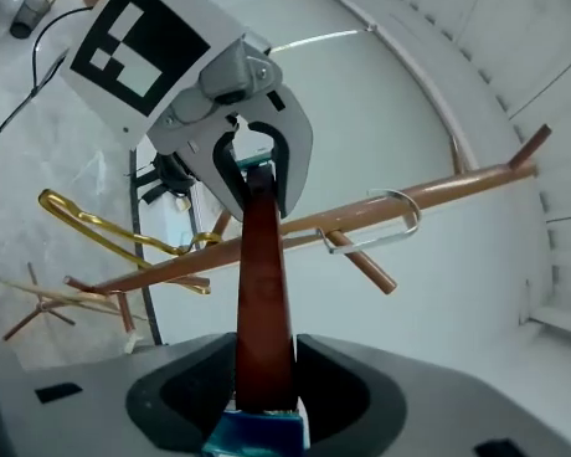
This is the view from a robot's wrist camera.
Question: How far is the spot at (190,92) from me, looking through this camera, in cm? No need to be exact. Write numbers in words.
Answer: Ten centimetres.

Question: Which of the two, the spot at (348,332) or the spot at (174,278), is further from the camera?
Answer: The spot at (348,332).

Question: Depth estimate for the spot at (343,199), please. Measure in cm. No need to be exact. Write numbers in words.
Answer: One hundred twenty-two centimetres.

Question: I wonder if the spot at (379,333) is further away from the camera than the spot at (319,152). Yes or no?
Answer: No.

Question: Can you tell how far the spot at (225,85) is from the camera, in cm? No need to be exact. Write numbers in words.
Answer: Nine centimetres.

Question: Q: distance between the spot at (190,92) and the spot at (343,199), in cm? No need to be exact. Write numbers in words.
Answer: One hundred twenty-one centimetres.

